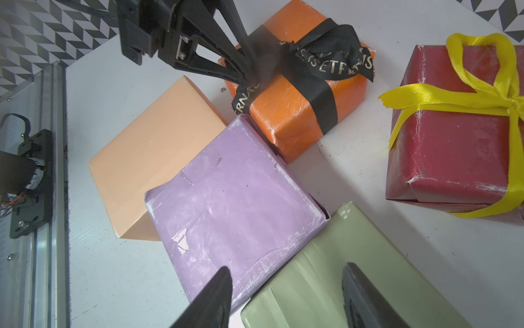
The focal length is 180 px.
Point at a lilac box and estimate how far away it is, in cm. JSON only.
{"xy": [235, 214], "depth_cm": 17.1}
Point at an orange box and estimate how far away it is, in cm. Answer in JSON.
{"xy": [281, 111], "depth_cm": 20.1}
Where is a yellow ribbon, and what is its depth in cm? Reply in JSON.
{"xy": [410, 96], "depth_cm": 17.1}
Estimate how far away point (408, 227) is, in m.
0.208
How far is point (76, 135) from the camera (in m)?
0.372
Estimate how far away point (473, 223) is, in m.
0.196
